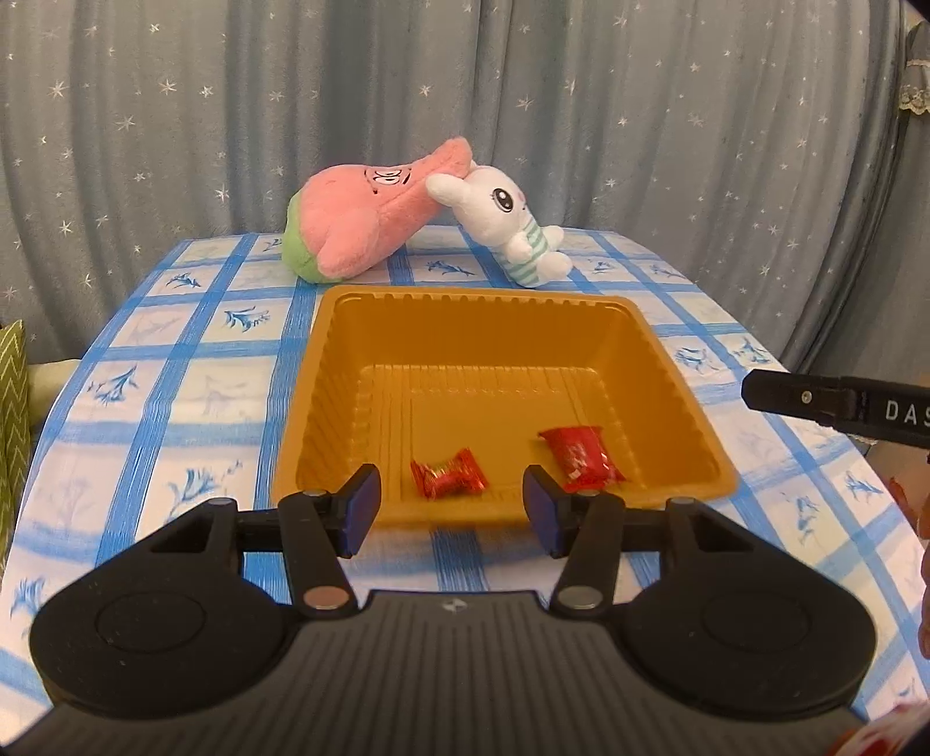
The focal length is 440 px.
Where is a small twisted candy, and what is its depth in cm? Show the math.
Pixel: (447, 479)
Edges: (416, 483), (480, 469)
Size in the image = √((480 - 416)² + (483 - 469)²) = 66 px
Real size ≈ 4.3 cm
Depth = focal length × real size / size in the image = 440 × 4.3 / 66 = 28.7 cm
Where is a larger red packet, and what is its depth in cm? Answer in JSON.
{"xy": [581, 462], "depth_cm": 27.4}
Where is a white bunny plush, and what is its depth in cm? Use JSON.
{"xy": [512, 227], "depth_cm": 45.7}
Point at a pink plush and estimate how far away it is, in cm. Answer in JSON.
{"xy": [365, 214], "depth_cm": 42.7}
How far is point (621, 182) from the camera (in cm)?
74.5
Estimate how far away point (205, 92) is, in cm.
48.2
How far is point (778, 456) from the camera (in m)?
0.318
